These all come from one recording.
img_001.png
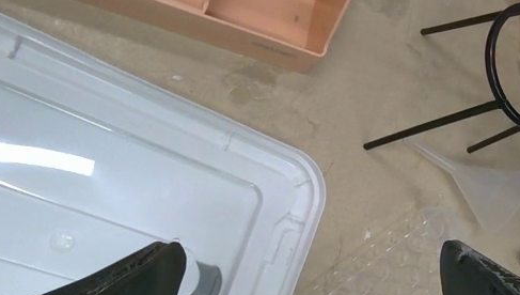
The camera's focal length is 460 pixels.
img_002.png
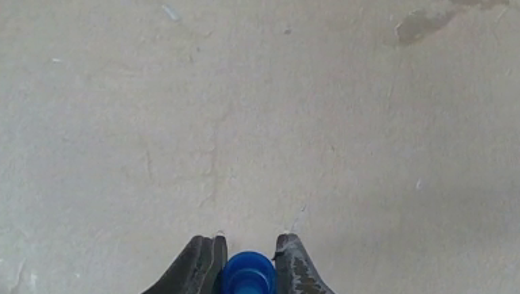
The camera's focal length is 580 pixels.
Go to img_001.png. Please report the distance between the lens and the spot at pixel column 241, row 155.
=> 12.8 inches
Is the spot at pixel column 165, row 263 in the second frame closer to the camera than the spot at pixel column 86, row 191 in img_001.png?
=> yes
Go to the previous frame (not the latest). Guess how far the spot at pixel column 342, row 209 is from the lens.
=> 13.8 inches
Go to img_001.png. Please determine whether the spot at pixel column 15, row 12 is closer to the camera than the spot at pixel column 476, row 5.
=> yes
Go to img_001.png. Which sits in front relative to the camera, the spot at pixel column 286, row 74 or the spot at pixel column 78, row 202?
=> the spot at pixel column 78, row 202
